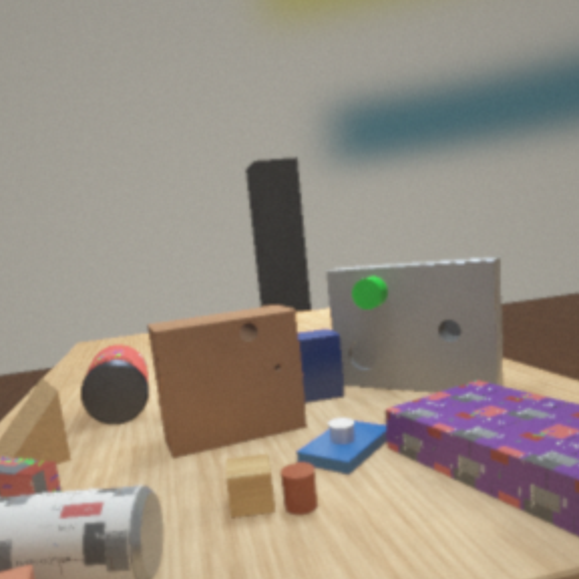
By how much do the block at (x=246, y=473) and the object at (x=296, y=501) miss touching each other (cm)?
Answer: 0.6
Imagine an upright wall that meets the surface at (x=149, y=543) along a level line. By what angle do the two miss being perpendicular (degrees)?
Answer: 90
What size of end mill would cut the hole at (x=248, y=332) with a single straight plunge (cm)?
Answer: 1.7
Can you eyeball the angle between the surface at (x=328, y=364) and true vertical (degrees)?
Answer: 0
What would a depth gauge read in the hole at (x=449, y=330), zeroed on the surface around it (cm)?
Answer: 2.9
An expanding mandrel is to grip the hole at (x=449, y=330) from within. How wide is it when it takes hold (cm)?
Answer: 2.4
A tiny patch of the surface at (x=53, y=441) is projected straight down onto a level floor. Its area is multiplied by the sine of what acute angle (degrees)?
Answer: 0
